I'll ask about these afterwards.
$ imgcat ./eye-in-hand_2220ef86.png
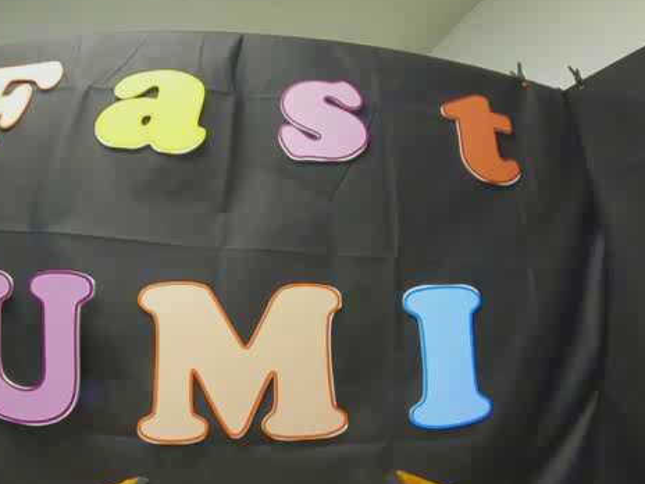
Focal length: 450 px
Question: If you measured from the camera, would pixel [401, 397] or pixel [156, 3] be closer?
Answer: pixel [401, 397]

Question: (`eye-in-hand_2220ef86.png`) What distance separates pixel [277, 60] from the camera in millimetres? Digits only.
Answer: 927

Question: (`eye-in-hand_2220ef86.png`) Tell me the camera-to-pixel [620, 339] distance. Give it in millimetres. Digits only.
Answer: 739

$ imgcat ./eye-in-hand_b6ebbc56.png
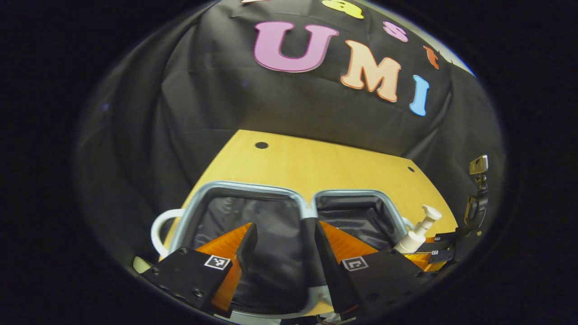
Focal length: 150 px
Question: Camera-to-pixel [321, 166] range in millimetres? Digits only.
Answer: 521

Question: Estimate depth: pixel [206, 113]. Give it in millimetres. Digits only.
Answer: 559

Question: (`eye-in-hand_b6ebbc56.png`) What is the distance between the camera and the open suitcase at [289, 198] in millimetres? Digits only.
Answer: 299

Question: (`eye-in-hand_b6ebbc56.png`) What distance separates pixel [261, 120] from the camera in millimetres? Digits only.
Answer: 622

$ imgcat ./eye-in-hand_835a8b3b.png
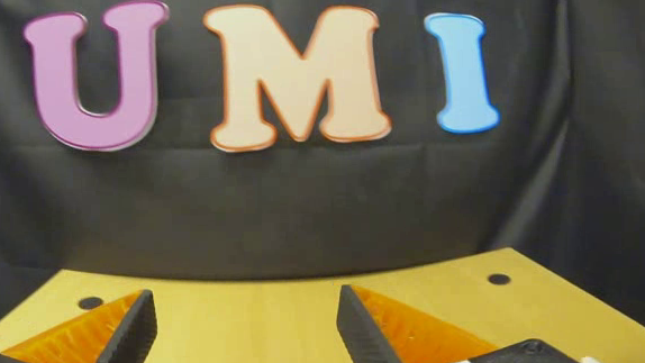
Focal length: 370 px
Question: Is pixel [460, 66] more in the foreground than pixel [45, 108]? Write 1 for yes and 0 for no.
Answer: 0

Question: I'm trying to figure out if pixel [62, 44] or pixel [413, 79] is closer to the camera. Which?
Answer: pixel [62, 44]

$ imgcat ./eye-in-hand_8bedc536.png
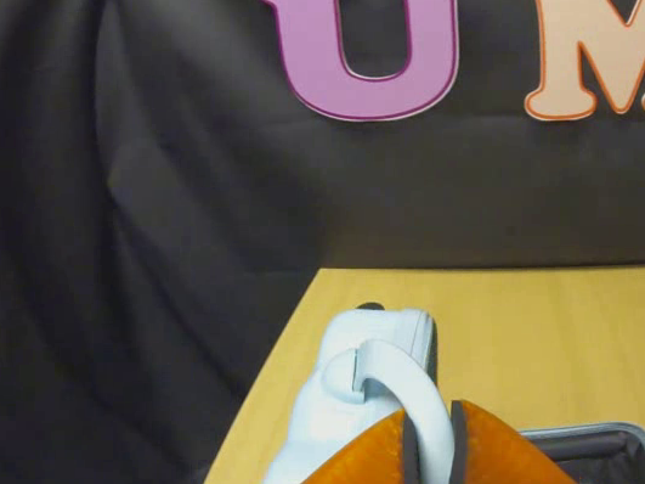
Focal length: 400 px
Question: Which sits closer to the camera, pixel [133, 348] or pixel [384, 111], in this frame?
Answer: pixel [384, 111]

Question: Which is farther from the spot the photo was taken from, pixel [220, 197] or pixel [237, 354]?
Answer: pixel [237, 354]

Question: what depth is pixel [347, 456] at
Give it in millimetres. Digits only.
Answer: 99

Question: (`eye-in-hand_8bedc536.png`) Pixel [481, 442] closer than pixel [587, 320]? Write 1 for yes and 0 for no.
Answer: 1

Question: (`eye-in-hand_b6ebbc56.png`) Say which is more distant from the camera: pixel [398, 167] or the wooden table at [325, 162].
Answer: pixel [398, 167]

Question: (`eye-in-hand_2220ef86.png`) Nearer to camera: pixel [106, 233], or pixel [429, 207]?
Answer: pixel [106, 233]

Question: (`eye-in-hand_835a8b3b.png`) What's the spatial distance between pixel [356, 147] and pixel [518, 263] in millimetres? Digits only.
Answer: 523

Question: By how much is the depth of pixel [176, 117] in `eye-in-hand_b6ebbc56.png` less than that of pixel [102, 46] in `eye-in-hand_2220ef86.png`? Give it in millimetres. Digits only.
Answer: 381

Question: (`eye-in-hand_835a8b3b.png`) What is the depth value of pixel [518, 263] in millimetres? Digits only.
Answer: 764

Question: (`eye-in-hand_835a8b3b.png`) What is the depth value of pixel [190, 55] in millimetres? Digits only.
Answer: 570

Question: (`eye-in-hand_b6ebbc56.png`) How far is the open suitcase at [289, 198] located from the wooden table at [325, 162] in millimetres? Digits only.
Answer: 302

